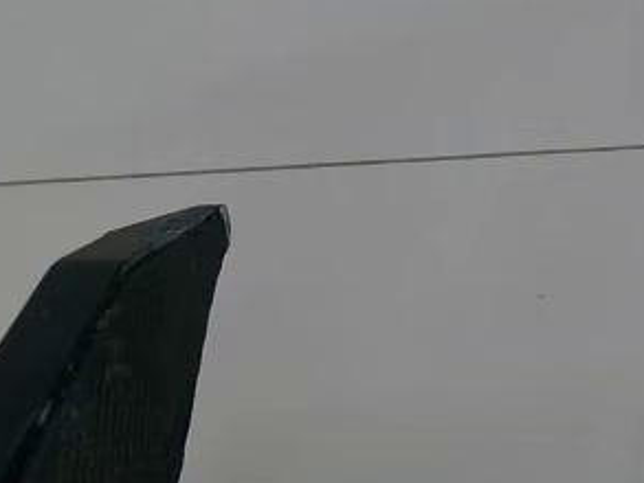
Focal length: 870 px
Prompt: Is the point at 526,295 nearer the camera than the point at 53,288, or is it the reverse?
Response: The point at 53,288

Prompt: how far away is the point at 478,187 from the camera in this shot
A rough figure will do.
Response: 22 centimeters

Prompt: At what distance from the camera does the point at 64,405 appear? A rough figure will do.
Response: 7 centimeters

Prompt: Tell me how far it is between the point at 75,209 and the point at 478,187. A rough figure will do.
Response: 10 centimeters

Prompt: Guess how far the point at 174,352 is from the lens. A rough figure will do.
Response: 9 centimeters

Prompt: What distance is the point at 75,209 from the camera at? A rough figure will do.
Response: 22 centimeters

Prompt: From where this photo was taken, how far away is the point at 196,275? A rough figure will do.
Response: 10 centimeters

